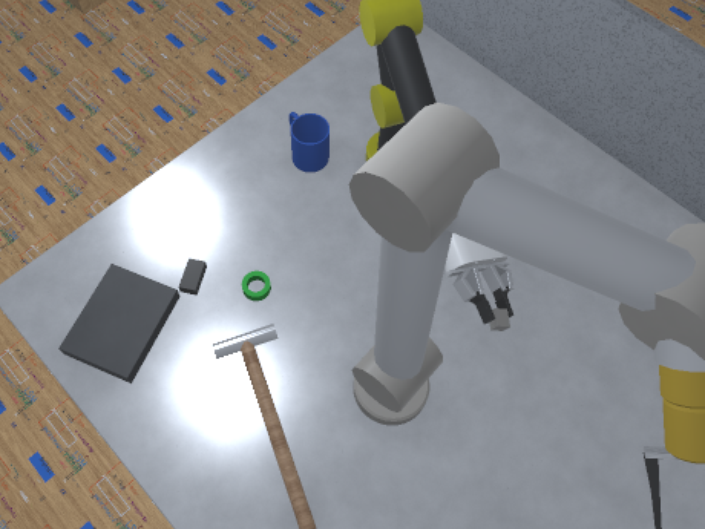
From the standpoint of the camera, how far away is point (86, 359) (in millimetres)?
1129

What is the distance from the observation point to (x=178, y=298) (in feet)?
3.988

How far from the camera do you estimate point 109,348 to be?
114.0 cm

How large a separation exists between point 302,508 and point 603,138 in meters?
0.902

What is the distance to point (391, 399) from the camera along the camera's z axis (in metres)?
1.014

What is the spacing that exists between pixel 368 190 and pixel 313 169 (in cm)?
74.4

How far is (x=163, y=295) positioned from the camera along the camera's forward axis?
46.79 inches

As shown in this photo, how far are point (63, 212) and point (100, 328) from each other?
958 millimetres

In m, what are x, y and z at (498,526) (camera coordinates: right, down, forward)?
(0.222, 0.399, 1.076)

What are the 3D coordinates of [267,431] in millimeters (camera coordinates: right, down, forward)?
(-137, 269, 1107)

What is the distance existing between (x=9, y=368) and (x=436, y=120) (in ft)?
5.093

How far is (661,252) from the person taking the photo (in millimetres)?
665

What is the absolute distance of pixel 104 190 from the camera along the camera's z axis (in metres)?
2.014

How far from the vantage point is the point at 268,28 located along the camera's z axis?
2.334 m

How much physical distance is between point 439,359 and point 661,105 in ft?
2.023

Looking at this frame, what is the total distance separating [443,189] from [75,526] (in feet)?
4.645

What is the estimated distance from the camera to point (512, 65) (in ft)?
4.697

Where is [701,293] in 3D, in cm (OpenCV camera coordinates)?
(32.0, 2.7, 65.9)
